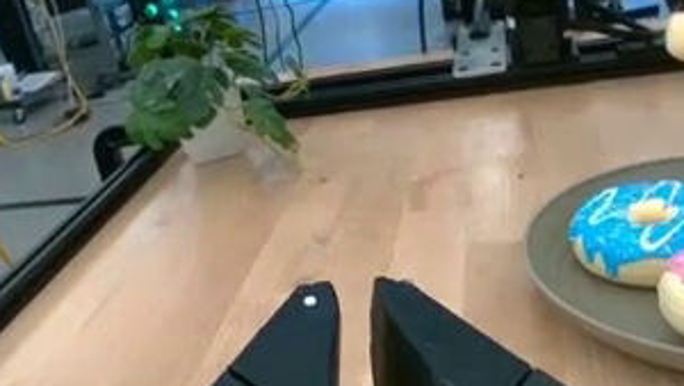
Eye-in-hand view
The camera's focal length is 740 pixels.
Q: What's the z-distance of the spot at (119, 270) from the camera? Answer in mm. Roughly is fine. Just the number.
A: 523
Q: For this image, determine the depth of the spot at (457, 126). Answer in mm. Roughly is fine. Just the number.
A: 664
Q: what is distance of the spot at (158, 181) to the camera
Answer in mm. Roughly is fine. Just the number.
A: 672
Q: Estimate how far the spot at (327, 362) lies from the spot at (457, 126) in the physical scene. Answer in mm. Roughly is fine. Just the number.
A: 599
Q: Find the distance between the spot at (256, 382) and the camera. Answer in mm. Roughly is fine. Just the number.
A: 72
Q: Is the spot at (327, 362) nearer to the point the photo was taken from than the spot at (650, 149)? Reply YES or NO.
A: YES
Q: Looking at this photo, what's the depth of the spot at (251, 85)? Answer in mm. Roughly is fine. Just the number.
A: 655
